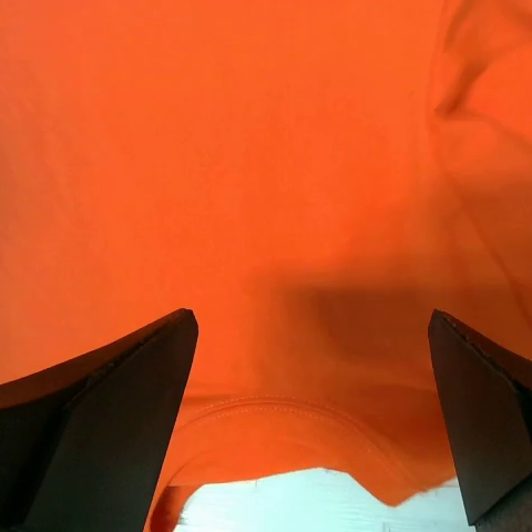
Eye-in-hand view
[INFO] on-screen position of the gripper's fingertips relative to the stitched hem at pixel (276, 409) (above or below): above
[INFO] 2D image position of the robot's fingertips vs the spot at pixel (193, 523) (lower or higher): higher
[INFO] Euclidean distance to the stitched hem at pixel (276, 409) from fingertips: 11 cm
